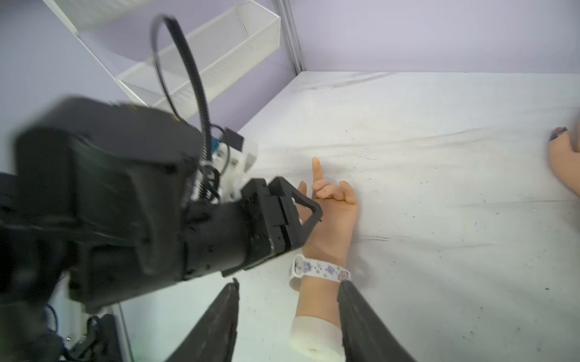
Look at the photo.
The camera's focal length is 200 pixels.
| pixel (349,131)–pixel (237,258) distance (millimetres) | 339 |
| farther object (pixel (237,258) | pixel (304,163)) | pixel (304,163) |
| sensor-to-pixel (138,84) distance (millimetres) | 407 |
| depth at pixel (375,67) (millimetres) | 548 |
